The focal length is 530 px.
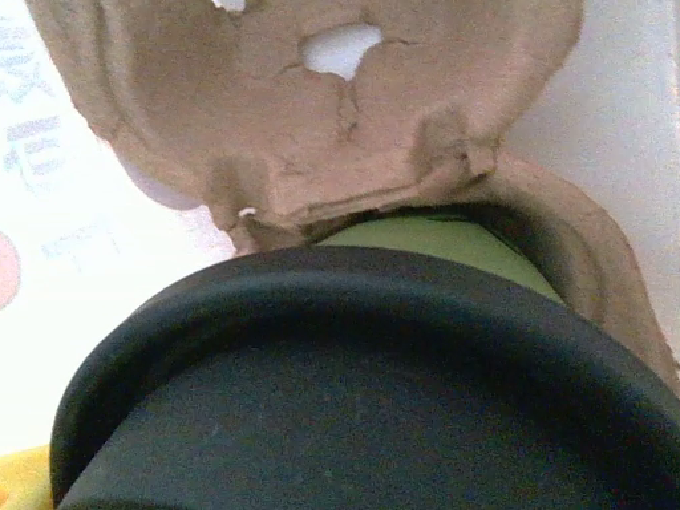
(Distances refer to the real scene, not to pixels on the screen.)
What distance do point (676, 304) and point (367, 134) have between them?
3.87 inches

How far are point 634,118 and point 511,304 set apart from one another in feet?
0.30

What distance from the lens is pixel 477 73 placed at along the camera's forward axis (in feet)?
0.36

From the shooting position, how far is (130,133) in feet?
0.40

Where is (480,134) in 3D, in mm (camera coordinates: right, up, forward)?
(29, 25, 107)

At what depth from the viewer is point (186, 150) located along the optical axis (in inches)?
4.95

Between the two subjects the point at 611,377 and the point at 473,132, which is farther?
the point at 473,132

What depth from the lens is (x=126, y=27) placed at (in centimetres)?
11.6

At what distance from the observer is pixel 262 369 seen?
60 millimetres

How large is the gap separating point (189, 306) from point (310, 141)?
0.07 metres

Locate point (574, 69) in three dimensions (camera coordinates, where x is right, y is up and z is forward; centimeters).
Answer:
(5.7, 4.5, 12.6)

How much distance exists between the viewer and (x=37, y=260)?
0.20 m

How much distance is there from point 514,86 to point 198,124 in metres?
0.07

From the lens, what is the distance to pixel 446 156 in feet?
0.37

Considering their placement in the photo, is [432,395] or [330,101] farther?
[330,101]

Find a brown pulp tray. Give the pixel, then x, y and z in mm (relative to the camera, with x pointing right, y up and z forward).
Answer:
[320, 83], at (-5, 45, 138)

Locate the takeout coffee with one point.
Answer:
(453,239)

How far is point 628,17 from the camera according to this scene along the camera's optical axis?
0.390 ft
